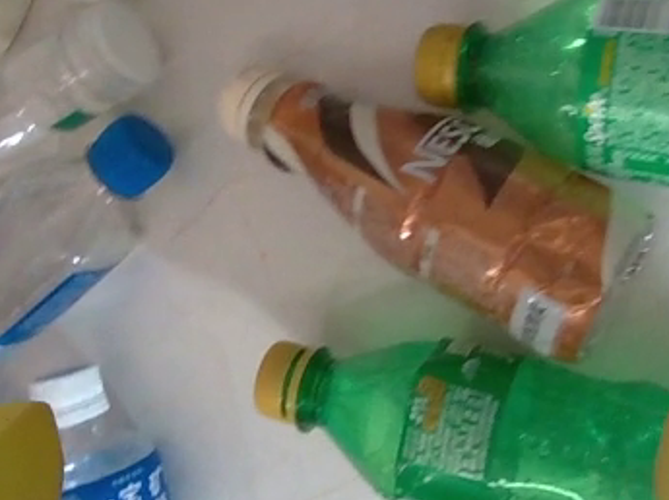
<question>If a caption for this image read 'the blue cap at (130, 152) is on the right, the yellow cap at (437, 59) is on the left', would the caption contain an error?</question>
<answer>Yes</answer>
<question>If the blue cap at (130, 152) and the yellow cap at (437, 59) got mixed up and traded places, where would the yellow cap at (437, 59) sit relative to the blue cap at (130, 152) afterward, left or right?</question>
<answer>Left</answer>
